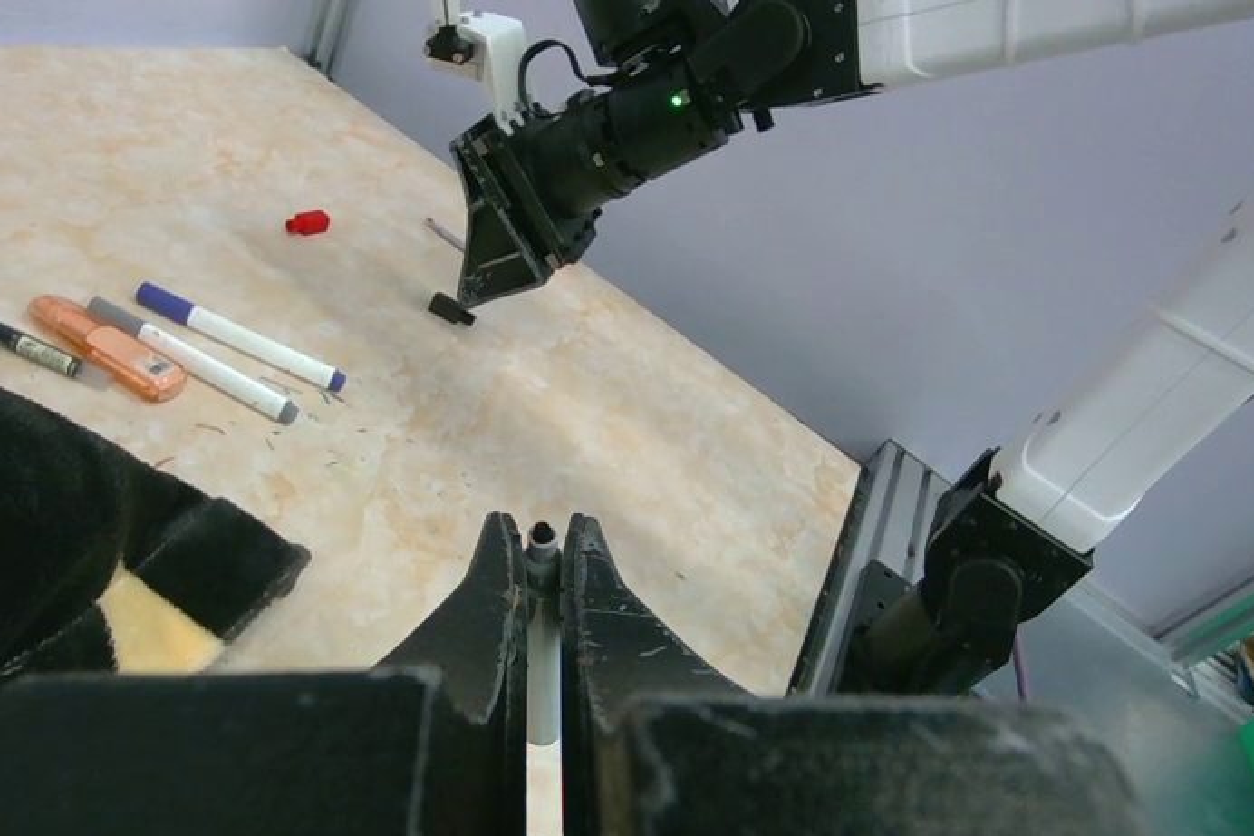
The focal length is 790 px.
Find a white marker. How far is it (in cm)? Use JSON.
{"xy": [106, 312], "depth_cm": 41.2}
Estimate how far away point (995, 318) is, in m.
0.67
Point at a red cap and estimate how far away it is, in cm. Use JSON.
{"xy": [308, 222], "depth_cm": 56.2}
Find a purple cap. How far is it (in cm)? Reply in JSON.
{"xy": [154, 298], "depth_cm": 43.9}
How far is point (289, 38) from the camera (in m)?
0.81
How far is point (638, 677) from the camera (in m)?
0.08
